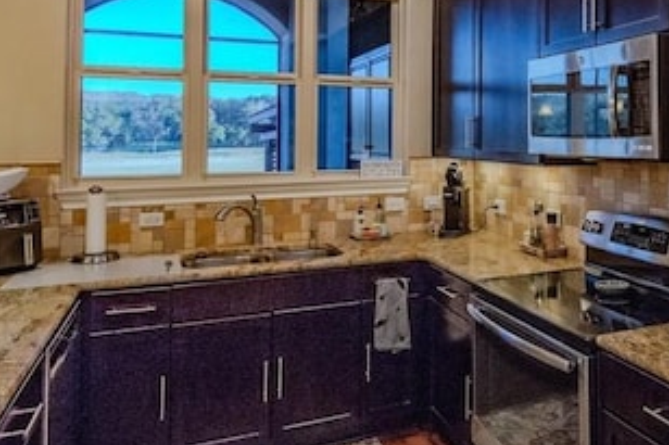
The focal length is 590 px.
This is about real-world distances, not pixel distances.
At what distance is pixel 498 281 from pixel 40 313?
1601 mm

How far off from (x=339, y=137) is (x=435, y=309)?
1.26m

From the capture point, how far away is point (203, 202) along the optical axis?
10.7 feet

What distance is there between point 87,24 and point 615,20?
2.56 m

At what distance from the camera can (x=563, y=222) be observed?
108 inches

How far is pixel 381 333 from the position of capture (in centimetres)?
283

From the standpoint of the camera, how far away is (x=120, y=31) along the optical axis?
10.6ft

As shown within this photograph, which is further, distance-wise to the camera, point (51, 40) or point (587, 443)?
point (51, 40)

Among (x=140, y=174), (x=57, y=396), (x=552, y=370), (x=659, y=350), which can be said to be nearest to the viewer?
(x=659, y=350)

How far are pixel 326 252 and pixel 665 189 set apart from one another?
173cm

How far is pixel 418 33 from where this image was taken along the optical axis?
3.45m

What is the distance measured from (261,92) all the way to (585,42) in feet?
6.25

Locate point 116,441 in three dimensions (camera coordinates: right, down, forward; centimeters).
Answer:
(-85, 87, 267)

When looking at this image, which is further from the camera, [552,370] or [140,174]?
[140,174]

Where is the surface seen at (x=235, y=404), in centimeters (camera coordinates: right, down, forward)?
(-40, 78, 277)

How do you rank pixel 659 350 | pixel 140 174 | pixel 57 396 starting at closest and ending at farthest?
1. pixel 659 350
2. pixel 57 396
3. pixel 140 174

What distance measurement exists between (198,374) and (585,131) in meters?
1.89

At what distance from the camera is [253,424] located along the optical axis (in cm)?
280

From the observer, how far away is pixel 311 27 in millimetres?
3406

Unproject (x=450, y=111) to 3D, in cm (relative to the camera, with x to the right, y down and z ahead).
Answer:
(67, -63, 326)

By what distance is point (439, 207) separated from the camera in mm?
3472

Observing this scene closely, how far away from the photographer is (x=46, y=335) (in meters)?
1.95

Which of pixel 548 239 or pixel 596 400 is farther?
pixel 548 239
